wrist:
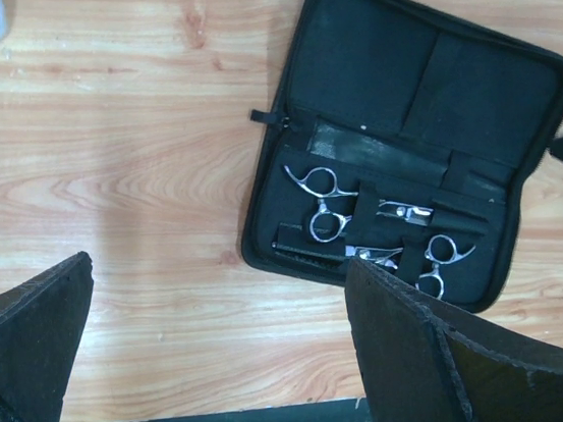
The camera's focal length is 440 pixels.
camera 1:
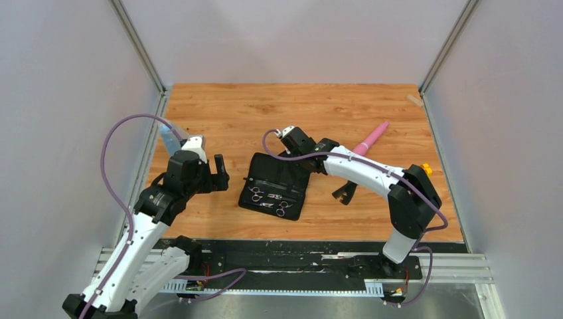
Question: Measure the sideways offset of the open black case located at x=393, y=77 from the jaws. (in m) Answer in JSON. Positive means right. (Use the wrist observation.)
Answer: {"right_m": 0.133}

